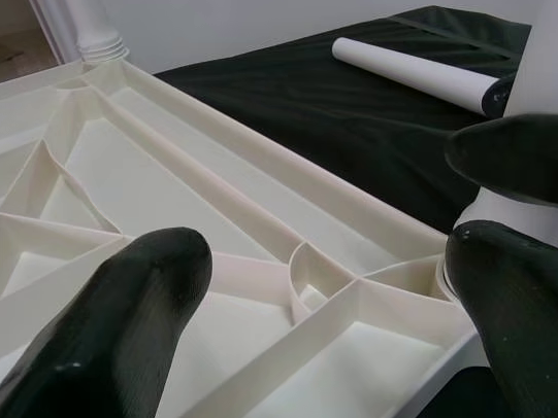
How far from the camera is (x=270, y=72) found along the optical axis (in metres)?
0.465

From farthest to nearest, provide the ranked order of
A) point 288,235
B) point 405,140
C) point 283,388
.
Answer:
point 405,140
point 288,235
point 283,388

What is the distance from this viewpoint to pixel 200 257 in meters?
0.095

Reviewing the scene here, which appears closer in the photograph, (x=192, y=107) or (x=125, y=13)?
(x=192, y=107)

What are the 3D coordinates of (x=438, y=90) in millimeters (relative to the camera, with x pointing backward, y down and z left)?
(-358, -103, -138)

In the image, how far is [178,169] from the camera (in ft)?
0.945

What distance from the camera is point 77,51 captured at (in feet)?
1.494

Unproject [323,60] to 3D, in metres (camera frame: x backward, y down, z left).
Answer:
(-0.479, -0.170, -0.051)

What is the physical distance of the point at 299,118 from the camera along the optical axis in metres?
0.354

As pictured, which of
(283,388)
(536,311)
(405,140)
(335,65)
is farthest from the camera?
(335,65)

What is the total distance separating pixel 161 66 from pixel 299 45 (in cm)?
18.5

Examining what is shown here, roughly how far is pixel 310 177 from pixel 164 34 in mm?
394

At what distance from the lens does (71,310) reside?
64mm

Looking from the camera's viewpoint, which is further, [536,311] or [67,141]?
[67,141]

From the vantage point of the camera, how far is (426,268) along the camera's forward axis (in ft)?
0.600

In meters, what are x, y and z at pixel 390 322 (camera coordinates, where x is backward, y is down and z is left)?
(-0.172, 0.048, -0.046)

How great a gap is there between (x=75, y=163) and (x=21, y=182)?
0.195ft

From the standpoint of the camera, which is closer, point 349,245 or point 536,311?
point 536,311

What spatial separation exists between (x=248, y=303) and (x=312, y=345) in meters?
0.043

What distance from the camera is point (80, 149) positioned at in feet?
1.149

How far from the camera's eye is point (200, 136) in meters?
0.340

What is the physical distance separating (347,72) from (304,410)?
0.368 m

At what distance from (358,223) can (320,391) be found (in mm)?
98
